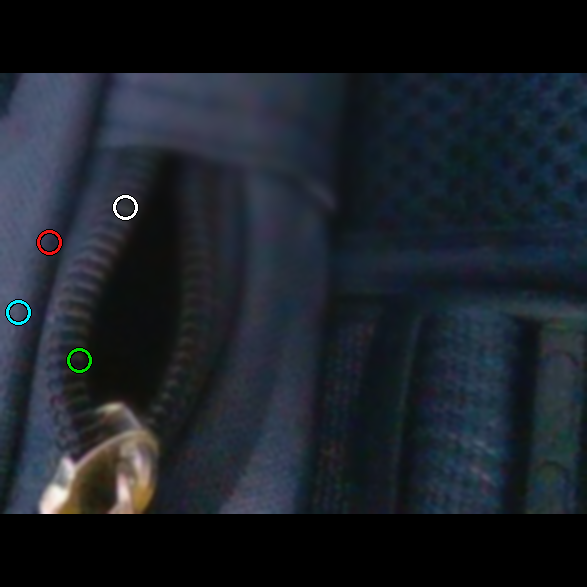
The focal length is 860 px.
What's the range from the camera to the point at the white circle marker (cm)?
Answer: 9.8 cm
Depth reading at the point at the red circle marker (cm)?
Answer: 9.8 cm
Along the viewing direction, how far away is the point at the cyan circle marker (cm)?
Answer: 9.8 cm
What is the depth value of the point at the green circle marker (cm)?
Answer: 9.5 cm
